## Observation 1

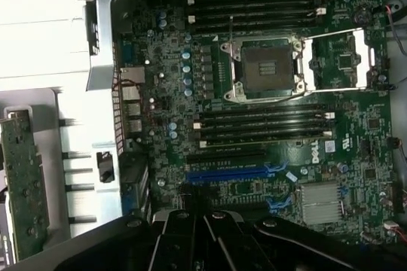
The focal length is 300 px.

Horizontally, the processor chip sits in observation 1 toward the right.
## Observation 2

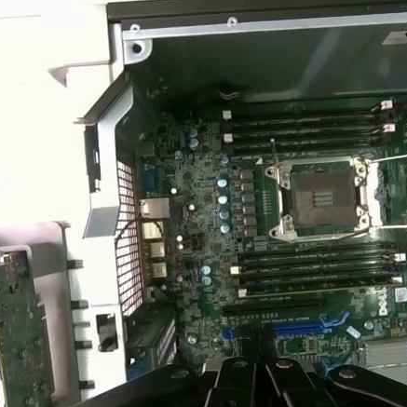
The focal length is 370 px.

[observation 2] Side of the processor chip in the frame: right.
